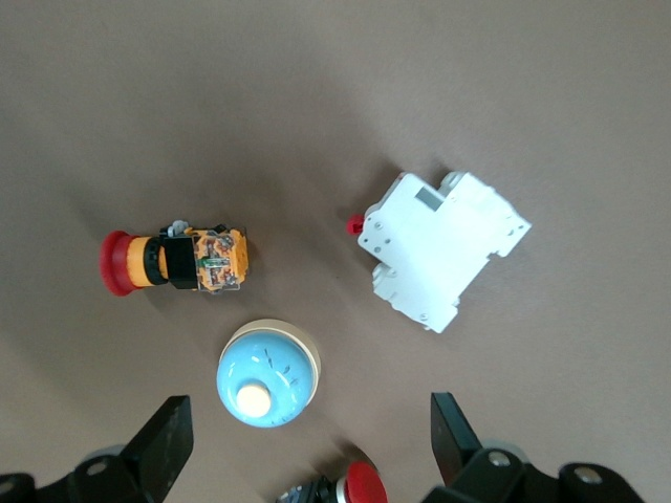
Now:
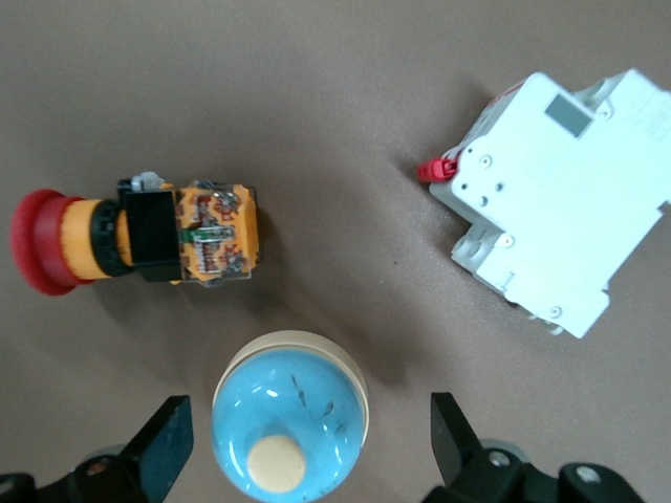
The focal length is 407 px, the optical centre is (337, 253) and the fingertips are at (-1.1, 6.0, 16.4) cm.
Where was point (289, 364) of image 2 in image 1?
[264, 341]
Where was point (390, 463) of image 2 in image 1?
[334, 407]
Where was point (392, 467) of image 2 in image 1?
[335, 409]
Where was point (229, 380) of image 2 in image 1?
[228, 350]
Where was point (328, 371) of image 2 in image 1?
[287, 346]
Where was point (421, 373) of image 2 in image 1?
[354, 349]
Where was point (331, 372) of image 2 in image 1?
[290, 347]
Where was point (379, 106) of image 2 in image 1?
[326, 174]
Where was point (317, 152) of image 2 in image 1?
[286, 204]
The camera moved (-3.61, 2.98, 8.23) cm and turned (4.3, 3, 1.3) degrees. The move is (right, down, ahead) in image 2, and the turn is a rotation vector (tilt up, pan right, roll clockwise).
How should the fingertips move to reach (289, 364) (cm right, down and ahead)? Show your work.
Same point in image 1: (264, 341)
Lens distortion: small
Without the rotation = (264, 341) rotated by (-4.3, -3, -1.3) degrees = (243, 377)
Shift in x = 243 - 289 = -46 px
Pixels from centre = 243 - 337 = -94 px
Depth = (focal length · move right - pixels from centre · move ahead) / shift = (407 · (-3.61) - (-94) · 8.23) / (-46) = (-1469.27 - (-773.62)) / (-46) = -695.65 / (-46) = 15.1 cm
Right of the camera = (x - centre x) · depth / focal length = (289 - 337) · 15.1 / 407 = -1.8 cm
Down from the camera = (y - centre y) · depth / focal length = (364 - 253) · 15.1 / 407 = 4.1 cm
From the fingertips = (right, down, depth) - fingertips = (-1.8, 4.1, 15.1) - (-1.1, 6.0, 16.4) = (-0.7, -1.9, -1.3) cm
If I closed now, would that point be between the fingertips? no
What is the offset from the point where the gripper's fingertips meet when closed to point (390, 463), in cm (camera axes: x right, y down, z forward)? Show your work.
Same point in image 1: (334, 407)
Lens distortion: small
Without the rotation = (334, 407) rotated by (-4.3, -3, -1.3) degrees = (316, 444)
Shift in x = 316 - 390 = -74 px
Pixels from centre = 316 - 337 = -21 px
Depth = (focal length · move right - pixels from centre · move ahead) / shift = (407 · (-3.61) - (-21) · 8.23) / (-74) = (-1469.27 - (-172.83)) / (-74) = -1296.44 / (-74) = 17.5 cm
Right of the camera = (x - centre x) · depth / focal length = (390 - 337) · 17.5 / 407 = 2.3 cm
Down from the camera = (y - centre y) · depth / focal length = (463 - 253) · 17.5 / 407 = 9.0 cm
From the fingertips = (right, down, depth) - fingertips = (2.3, 9.0, 17.5) - (-1.1, 6.0, 16.4) = (3.4, 3.0, 1.1) cm
If I closed now, would that point be between the fingertips? no
